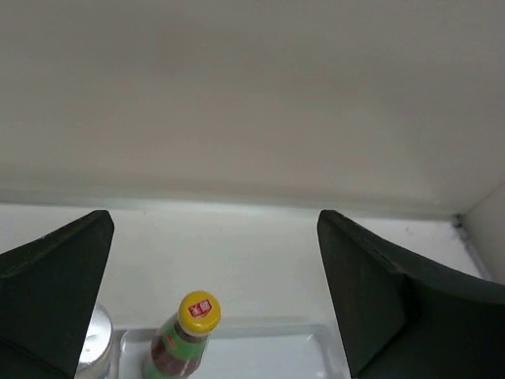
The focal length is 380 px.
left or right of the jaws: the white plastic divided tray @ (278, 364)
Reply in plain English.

Relative to the gripper, the white plastic divided tray @ (278, 364) is on the right.

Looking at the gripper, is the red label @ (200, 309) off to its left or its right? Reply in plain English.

To line up with the red label @ (200, 309), the gripper must shift left.

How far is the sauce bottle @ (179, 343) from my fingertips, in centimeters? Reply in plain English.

The distance from the fingertips to the sauce bottle @ (179, 343) is 19.8 cm.

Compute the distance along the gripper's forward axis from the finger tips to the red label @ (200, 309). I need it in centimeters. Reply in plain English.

The red label @ (200, 309) lies ahead of the gripper tips, along the gripper axis, by 2.4 cm.

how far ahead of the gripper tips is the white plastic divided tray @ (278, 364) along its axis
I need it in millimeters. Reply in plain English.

Ignoring sideways offset, the white plastic divided tray @ (278, 364) is ahead of the fingertips along the gripper's axis by 36 mm.

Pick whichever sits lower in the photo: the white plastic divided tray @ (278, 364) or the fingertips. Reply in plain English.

In the photo, the white plastic divided tray @ (278, 364) appears lower than the fingertips.

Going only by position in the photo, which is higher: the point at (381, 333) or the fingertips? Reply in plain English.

The fingertips are higher in the photo.

